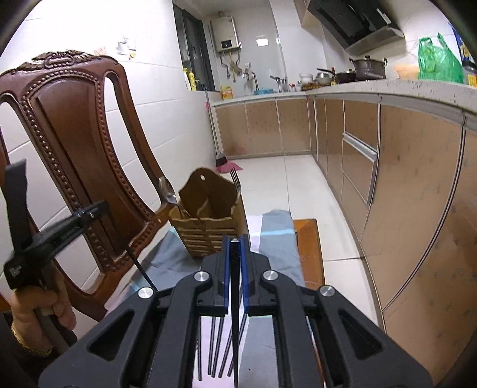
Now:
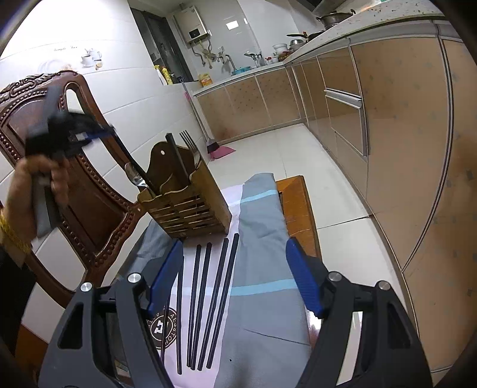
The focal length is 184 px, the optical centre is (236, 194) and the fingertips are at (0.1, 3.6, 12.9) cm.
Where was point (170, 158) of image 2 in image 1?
[210, 185]
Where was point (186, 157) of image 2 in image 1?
[228, 190]
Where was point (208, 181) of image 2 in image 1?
[241, 214]
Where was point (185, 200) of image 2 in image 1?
[219, 228]
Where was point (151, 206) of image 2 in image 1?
[179, 225]
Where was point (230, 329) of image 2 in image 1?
[249, 344]
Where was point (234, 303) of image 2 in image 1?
[253, 323]
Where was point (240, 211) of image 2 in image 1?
[259, 243]
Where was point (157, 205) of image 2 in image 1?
[187, 225]
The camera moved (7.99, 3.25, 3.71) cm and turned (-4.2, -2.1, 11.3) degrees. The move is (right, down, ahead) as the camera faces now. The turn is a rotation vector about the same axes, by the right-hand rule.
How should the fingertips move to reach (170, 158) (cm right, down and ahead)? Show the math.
In image 1: (210, 185)
Lens distortion: too large to triangulate
Estimated depth ≈ 33.2 cm
Right of the camera ≈ -12.5 cm
Down from the camera ≈ -6.9 cm
Offset = (right, down, depth) - fingertips = (-12.5, -6.9, 33.2) - (0.1, 3.6, 12.9) = (-12.6, -10.5, 20.3) cm
Between the fingers? no
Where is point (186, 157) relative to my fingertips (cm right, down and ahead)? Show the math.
In image 1: (228, 190)
Lens distortion: small
Corrected for the turn = (228, 190) rotated by (4.2, 2.1, -11.3) degrees = (233, 178)
Disparity in x = 233 - 186 = 47 px
Pixels from centre = 233 - 236 = -3 px
Depth = (focal length * move right - pixels from centre * move ahead) / disparity = (184 * 7.99 - (-3) * 3.71) / 47 = (1470.16 - (-11.13)) / 47 = 1481.29 / 47 = 31.5 cm
Right of the camera ≈ -8.9 cm
Down from the camera ≈ -6.6 cm
Offset = (right, down, depth) - fingertips = (-8.9, -6.6, 31.5) - (0.1, 3.6, 12.9) = (-9.0, -10.2, 18.6) cm
Between the fingers? no
